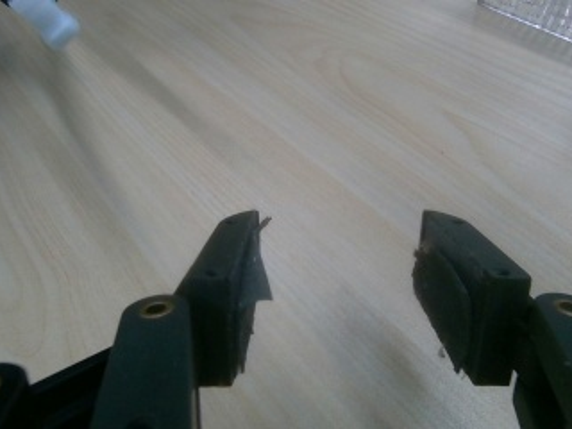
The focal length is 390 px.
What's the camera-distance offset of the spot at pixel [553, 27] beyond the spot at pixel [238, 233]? 12.4 centimetres
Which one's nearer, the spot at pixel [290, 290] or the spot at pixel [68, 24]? the spot at pixel [290, 290]
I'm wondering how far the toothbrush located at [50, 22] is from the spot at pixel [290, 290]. 15.9 centimetres
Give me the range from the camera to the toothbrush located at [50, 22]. 17.6 centimetres
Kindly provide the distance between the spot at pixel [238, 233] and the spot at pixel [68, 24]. 15.3 centimetres
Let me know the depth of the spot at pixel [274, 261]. 14.8 centimetres
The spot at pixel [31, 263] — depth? 15.8 centimetres
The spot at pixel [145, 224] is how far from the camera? 16.4 centimetres
